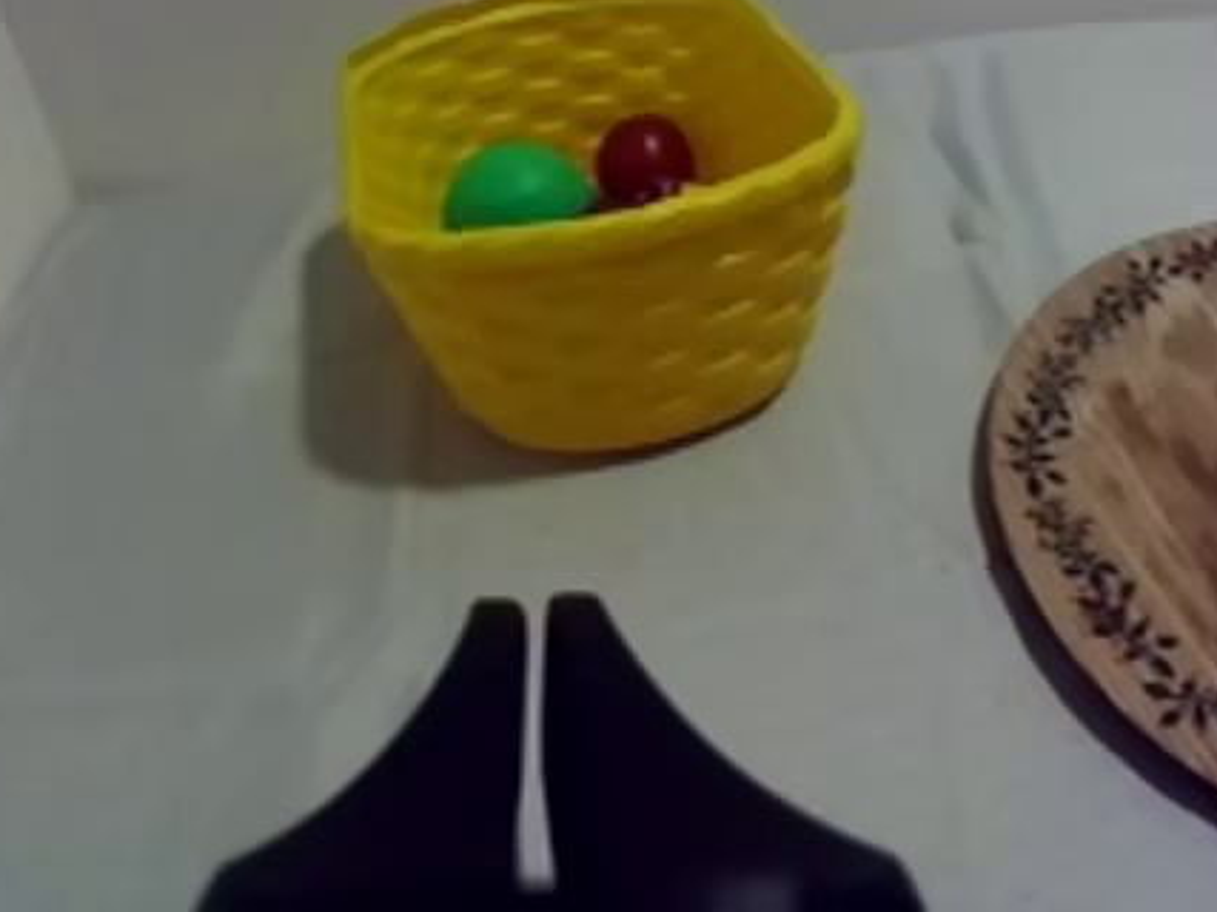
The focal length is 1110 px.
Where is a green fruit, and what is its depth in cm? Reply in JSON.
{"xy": [514, 192], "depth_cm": 47.5}
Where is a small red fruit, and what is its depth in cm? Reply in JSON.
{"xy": [648, 158], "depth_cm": 52.7}
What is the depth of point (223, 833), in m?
0.328
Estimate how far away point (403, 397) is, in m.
0.488
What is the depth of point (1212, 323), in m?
0.398
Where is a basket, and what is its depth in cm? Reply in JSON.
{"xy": [605, 309], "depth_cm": 37.6}
